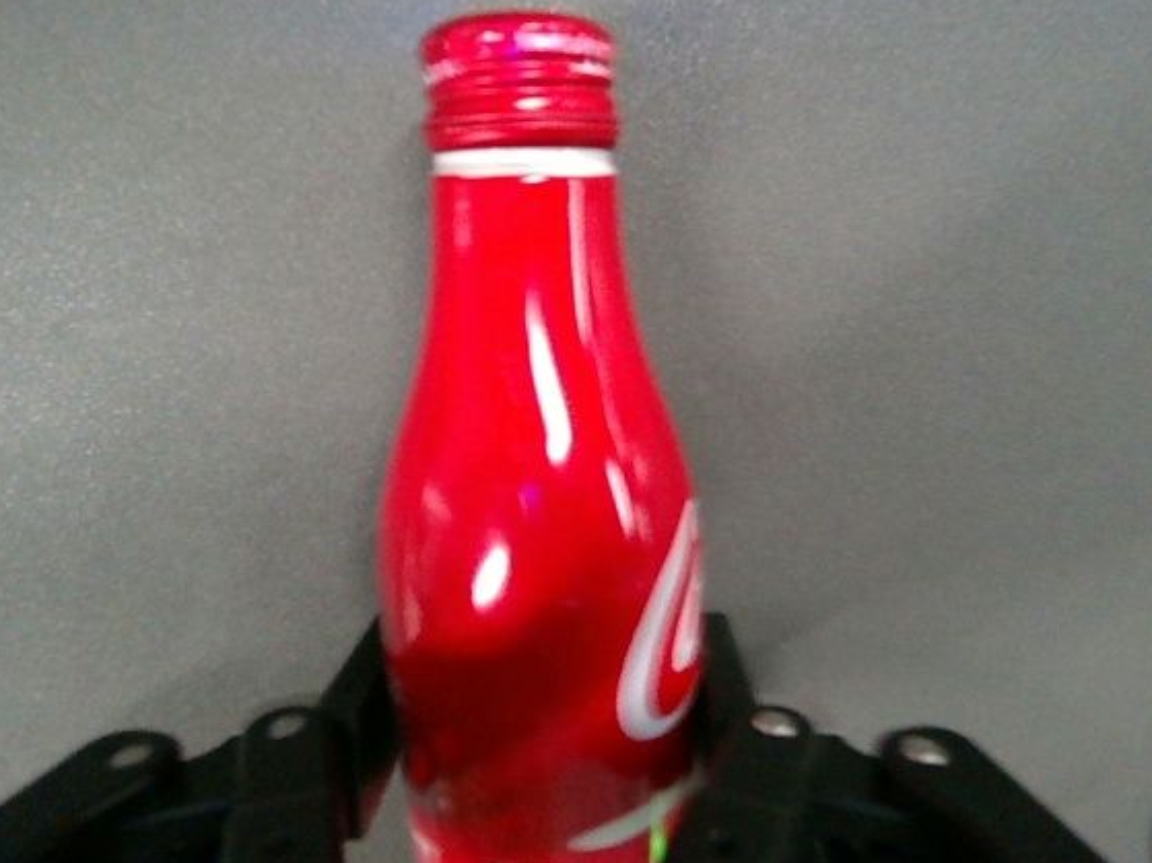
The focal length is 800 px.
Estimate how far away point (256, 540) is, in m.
0.151
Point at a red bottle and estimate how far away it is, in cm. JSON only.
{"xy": [538, 542], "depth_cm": 11.1}
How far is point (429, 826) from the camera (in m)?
0.124
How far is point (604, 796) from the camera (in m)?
0.117
